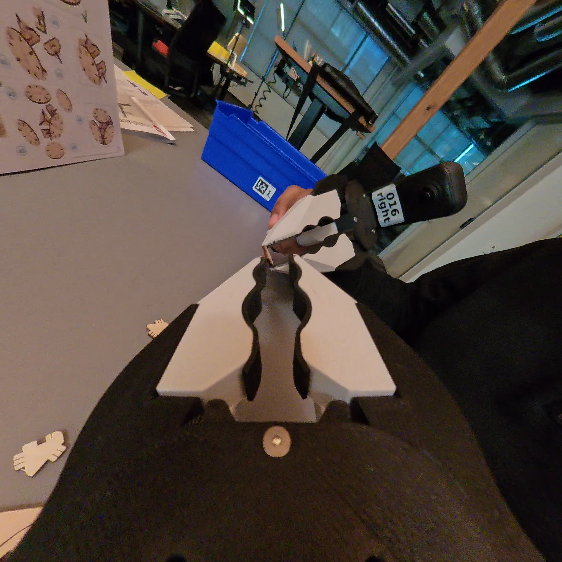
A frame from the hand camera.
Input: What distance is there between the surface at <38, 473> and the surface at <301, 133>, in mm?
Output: About 1843 millimetres apart.
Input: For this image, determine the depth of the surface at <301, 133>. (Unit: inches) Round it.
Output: Roughly 62 inches.
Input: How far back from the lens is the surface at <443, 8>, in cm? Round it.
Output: Maybe 316 centimetres.
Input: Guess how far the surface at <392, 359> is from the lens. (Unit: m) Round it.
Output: Estimated at 0.07 metres.
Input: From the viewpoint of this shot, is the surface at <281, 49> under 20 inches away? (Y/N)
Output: N
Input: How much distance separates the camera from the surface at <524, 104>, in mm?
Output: Somewhere near 3127 millimetres.
